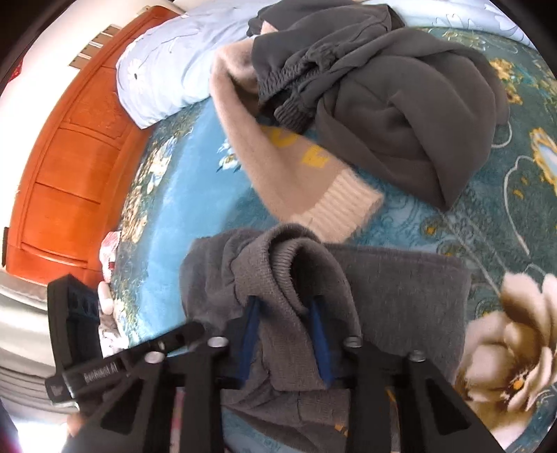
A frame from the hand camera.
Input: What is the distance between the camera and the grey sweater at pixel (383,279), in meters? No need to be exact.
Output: About 0.12 meters from the camera.
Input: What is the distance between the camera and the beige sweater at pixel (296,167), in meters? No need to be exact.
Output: About 0.22 meters from the camera.
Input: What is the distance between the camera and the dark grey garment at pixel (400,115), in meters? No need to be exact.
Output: About 0.14 meters from the camera.
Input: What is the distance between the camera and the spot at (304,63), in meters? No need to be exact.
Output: About 0.16 meters from the camera.
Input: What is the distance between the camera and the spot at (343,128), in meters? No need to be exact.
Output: About 0.17 meters from the camera.
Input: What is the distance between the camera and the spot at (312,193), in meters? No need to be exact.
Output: About 0.20 meters from the camera.
